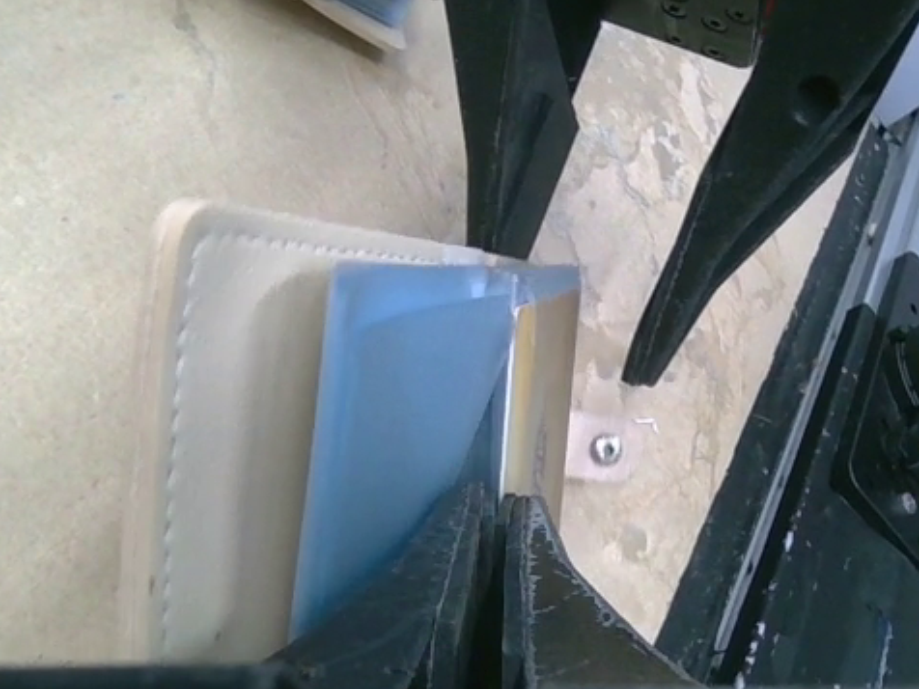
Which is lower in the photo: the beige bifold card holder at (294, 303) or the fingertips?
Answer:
the fingertips
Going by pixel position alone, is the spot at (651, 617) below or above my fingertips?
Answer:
below
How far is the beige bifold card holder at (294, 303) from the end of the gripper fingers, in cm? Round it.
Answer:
6
